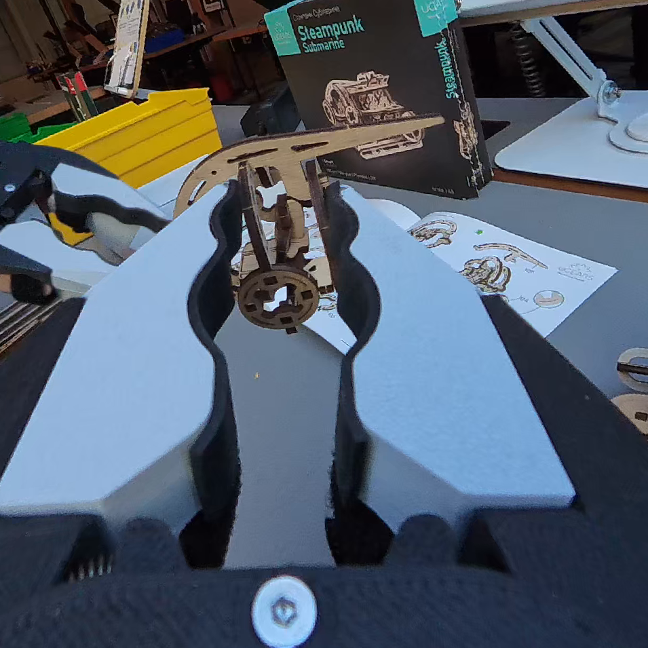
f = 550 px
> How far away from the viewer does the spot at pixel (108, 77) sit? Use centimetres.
128.6 centimetres
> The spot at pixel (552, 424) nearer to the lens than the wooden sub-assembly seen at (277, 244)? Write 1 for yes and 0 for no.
1
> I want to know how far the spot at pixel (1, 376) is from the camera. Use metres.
0.080 metres
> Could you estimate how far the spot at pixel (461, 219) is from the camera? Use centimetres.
37.8 centimetres
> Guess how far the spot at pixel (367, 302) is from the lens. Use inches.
3.8 inches
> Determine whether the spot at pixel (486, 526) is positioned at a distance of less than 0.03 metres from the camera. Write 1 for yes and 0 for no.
0
